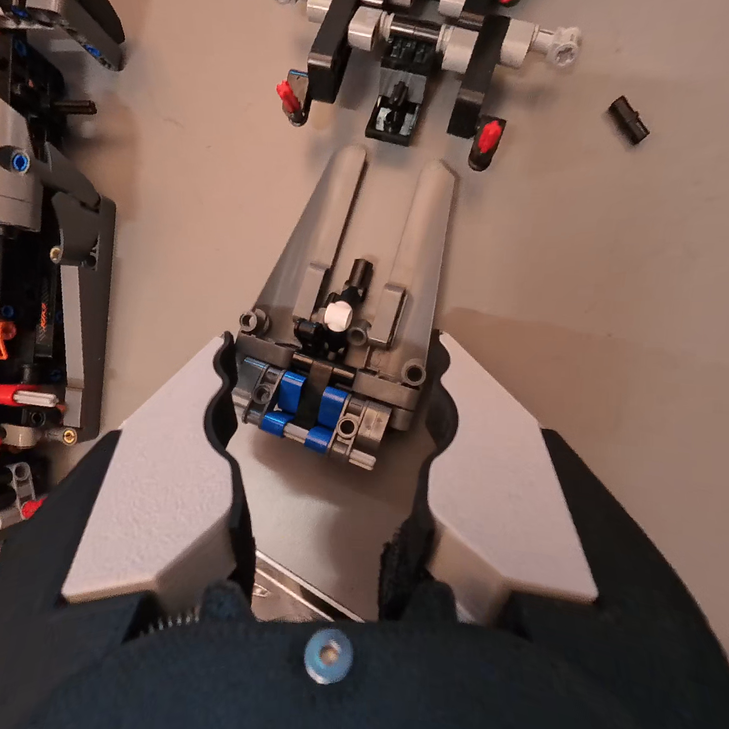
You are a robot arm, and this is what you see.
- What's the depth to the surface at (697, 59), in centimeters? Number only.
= 14.9
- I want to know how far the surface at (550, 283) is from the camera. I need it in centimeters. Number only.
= 15.3
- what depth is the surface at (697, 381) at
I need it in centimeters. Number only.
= 15.1
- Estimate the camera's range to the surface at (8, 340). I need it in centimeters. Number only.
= 15.5
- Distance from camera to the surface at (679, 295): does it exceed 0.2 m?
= no
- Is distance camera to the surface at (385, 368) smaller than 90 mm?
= no
